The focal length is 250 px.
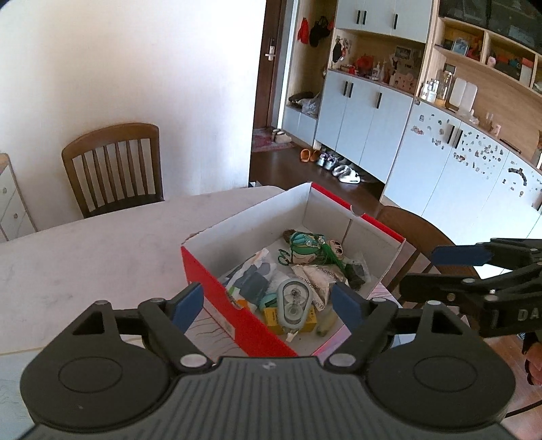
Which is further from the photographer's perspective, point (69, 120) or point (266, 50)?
point (266, 50)

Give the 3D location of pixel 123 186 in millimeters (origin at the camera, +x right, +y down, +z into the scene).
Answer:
(-680, -184, 1046)

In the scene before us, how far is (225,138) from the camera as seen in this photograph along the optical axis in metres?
1.274

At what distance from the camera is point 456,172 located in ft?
4.580

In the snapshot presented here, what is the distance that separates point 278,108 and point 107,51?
246.2 centimetres

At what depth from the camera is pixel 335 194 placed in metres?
2.155

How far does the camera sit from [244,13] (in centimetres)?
86.3

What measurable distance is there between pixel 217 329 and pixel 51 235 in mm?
442

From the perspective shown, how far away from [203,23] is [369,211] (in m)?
1.806

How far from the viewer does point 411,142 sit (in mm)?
1649

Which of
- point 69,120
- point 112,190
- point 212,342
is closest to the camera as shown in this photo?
point 212,342

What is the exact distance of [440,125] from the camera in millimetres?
1387

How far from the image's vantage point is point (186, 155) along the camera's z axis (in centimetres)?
121.8

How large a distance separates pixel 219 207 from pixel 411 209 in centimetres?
180.8

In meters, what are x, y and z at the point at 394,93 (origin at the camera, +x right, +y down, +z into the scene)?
(1.006, -1.049, 1.622)

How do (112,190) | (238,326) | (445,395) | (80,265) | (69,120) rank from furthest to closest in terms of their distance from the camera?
1. (112,190)
2. (69,120)
3. (80,265)
4. (238,326)
5. (445,395)

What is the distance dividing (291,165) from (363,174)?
0.721 m

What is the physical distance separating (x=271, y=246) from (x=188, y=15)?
1.041 meters

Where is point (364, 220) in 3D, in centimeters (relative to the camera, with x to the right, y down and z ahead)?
(16.7, -1.0, 41.7)

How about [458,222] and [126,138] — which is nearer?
[126,138]

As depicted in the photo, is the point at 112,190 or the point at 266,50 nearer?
the point at 112,190

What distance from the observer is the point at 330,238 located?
494mm

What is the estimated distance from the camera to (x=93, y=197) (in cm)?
96.3
